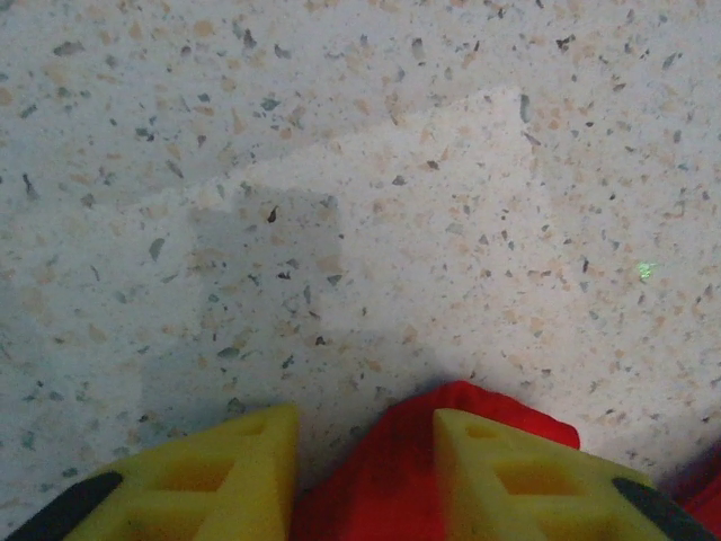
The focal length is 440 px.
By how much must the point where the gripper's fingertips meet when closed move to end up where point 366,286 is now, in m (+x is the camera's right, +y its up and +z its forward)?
(0.000, 0.031, 0.002)

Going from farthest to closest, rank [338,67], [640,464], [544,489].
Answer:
[640,464]
[338,67]
[544,489]

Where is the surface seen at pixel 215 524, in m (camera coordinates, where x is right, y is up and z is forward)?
(-0.018, -0.031, 0.053)

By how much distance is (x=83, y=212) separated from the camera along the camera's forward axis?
0.084 metres

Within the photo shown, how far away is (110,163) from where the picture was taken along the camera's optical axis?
0.084 meters

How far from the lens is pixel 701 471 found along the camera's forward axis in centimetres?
11.6

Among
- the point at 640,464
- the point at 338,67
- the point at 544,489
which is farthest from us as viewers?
the point at 640,464

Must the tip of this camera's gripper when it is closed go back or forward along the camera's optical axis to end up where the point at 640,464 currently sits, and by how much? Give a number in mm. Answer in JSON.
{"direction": "forward", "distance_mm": 19}

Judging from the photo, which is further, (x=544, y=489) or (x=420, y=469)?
(x=420, y=469)

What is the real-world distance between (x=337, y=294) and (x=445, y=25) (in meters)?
0.064

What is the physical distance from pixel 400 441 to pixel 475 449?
0.086ft

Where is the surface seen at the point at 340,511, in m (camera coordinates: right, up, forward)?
(-0.004, -0.050, 0.090)

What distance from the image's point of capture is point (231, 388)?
9.1cm

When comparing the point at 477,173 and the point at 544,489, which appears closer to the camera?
the point at 544,489

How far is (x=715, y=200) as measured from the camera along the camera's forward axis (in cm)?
11.2

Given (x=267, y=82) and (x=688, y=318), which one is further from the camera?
(x=688, y=318)

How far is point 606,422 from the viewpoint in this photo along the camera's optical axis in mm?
110

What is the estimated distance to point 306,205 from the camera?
92 millimetres

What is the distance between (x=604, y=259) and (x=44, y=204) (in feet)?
0.403

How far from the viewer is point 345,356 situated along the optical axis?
0.096 metres

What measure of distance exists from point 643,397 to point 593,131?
69 mm

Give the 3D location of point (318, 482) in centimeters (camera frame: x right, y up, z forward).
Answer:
(-0.9, -4.7, 9.6)

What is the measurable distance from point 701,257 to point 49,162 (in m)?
0.152

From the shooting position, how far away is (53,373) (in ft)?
0.277

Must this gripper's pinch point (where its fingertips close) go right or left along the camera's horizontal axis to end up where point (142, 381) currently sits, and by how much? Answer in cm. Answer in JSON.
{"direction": "left", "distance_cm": 4.5}

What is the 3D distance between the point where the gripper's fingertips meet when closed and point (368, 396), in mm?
8

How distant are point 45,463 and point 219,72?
0.277 ft
